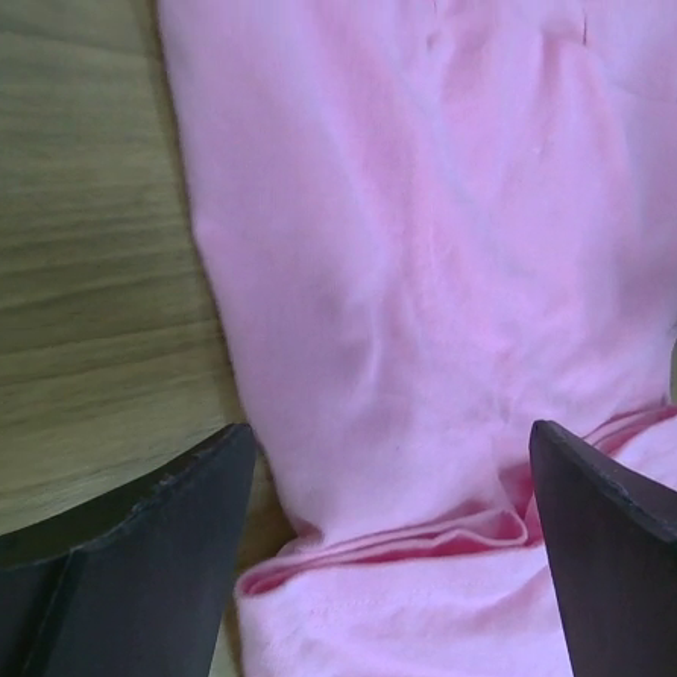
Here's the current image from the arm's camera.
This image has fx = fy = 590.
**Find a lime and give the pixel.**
no lime visible

**What's the fingertip-to-target distance if the target is the pink t-shirt at (437,272) in millimeters? Digits only.**
72

